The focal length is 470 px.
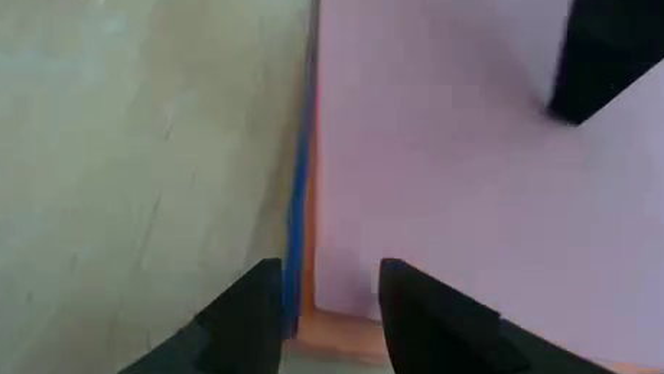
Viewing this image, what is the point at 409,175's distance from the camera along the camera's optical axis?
0.467 ft

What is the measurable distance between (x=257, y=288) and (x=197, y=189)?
0.127ft

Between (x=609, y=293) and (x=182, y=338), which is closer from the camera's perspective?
(x=182, y=338)

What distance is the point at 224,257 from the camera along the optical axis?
0.360ft

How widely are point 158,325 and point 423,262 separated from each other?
74 millimetres

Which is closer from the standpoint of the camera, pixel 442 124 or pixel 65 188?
pixel 65 188

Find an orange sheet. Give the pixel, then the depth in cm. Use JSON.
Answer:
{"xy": [337, 332], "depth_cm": 11.6}

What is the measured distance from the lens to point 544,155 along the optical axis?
171mm

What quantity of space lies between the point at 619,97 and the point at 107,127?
0.642 ft

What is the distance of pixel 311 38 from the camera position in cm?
14.4

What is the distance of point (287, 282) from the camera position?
0.377 feet

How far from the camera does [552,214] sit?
0.534 ft

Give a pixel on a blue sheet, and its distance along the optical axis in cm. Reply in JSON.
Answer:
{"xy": [298, 221], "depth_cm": 12.2}

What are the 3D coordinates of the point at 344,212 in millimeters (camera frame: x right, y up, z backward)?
(3, -7, -128)

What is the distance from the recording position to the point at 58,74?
106 millimetres

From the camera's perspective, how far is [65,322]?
0.090 m

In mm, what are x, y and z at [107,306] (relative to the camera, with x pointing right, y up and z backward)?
(-48, -26, -95)

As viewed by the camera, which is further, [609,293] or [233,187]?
[609,293]

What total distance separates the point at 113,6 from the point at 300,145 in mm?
61
